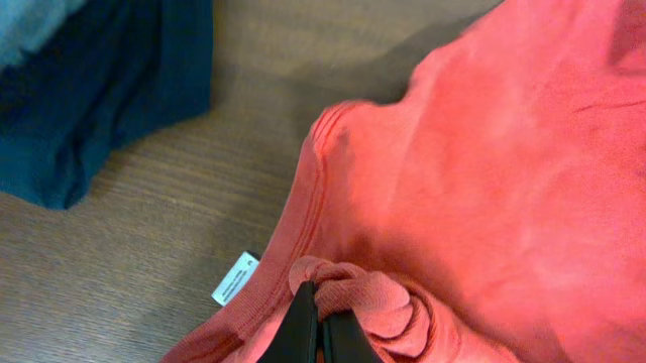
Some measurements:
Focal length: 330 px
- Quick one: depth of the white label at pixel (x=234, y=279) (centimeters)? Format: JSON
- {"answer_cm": 20.2}
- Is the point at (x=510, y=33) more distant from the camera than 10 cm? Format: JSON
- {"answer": true}
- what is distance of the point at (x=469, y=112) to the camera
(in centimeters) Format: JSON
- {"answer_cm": 21.7}
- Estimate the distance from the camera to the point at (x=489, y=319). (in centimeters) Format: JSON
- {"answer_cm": 19.8}
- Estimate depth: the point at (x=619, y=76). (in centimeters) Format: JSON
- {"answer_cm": 22.4}
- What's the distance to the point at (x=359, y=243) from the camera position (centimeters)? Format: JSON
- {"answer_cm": 19.8}
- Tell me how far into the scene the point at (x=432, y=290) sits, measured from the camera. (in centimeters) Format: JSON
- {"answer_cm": 19.8}
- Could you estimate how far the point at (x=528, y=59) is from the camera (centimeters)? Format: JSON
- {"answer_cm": 22.3}
